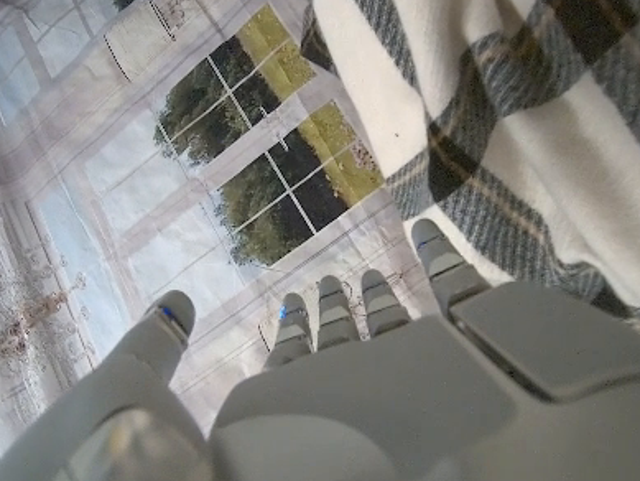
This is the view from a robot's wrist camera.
> How far is pixel 311,14 from me, looking through this camera? Use centimeters. Roughly is fine.
About 34 cm.
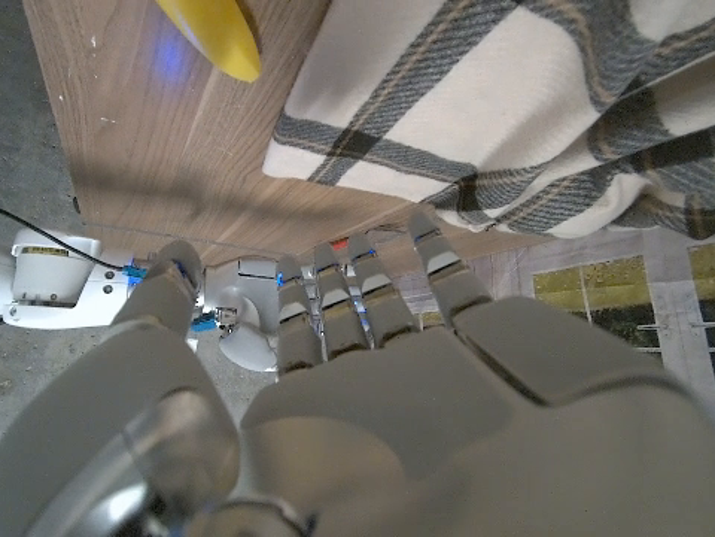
> How far is pixel 526,206 from me, looking through this camera? Use centimeters. Roughly is fine.
About 37 cm.
